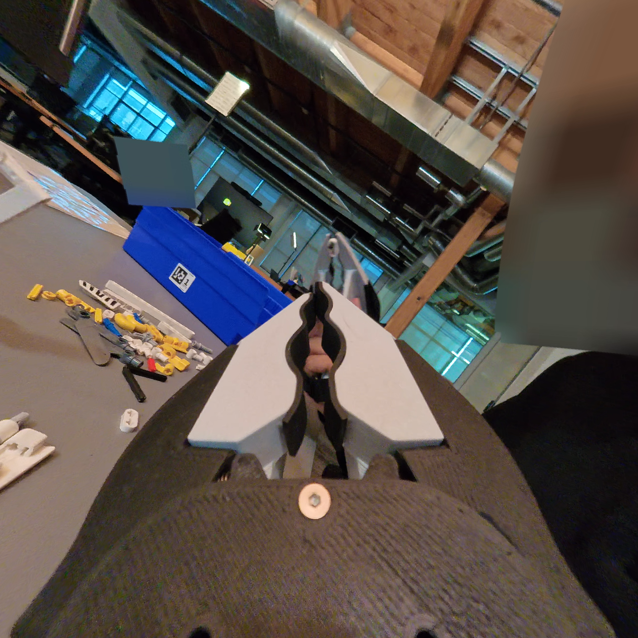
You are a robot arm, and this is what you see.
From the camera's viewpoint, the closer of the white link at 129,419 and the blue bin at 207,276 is the white link.
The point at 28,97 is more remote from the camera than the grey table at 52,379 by 278.0 cm.
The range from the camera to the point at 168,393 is 20.6 cm.
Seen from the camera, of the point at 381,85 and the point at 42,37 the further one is the point at 381,85.
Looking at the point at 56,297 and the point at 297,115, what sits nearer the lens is the point at 56,297.
